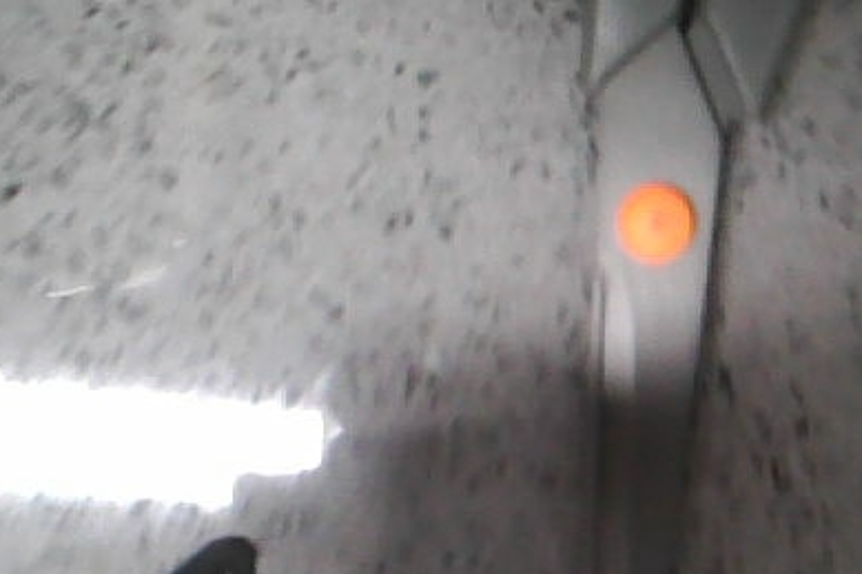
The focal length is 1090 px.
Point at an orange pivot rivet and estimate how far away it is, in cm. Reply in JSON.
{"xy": [654, 213], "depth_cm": 13.7}
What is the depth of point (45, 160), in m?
0.143
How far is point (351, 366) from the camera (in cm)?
14.5
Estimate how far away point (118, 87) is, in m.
0.143
